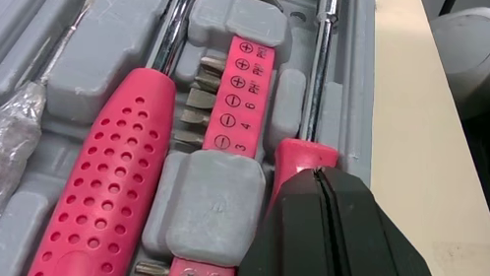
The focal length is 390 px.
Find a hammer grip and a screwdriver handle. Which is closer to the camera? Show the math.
Hammer grip: pixel (84, 244), depth ~ 8.8 cm
Screwdriver handle: pixel (292, 157), depth ~ 11.0 cm
Compare the depths: 8.8 < 11.0
Answer: hammer grip
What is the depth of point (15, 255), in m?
0.092
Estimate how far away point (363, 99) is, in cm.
13.3
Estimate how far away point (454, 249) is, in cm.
13.3
